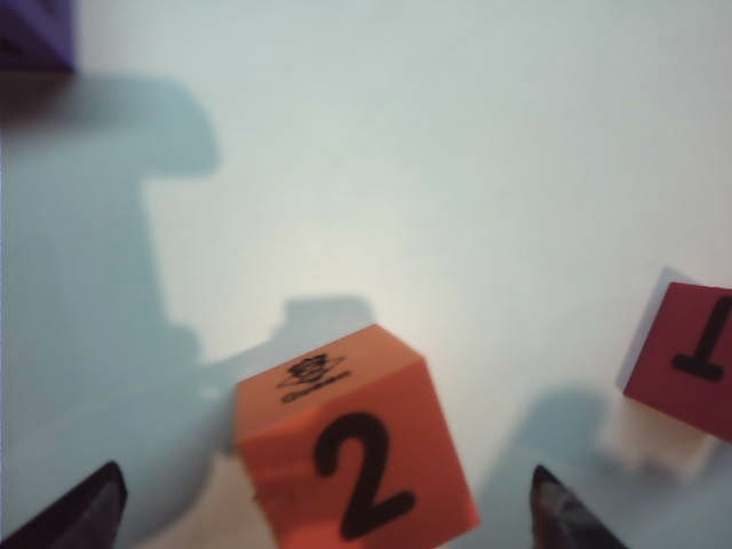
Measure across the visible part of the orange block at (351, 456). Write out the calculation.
Actual size ≈ 5.0 cm
Edges: (258, 493), (444, 420)
Apparent size = √((444 - 258)² + (493 - 420)²) = 200 px
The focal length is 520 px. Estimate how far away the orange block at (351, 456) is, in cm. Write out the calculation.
Distance from the camera = focal length · actual size / apparent size = 520 · 5.0 / 200 = 13.0 cm
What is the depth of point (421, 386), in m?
0.14
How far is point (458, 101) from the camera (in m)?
0.18
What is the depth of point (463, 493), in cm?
14.1
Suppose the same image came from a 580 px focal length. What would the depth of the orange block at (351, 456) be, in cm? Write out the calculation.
Distance from the camera = focal length · actual size / apparent size = 580 · 5.0 / 200 = 14.5 cm
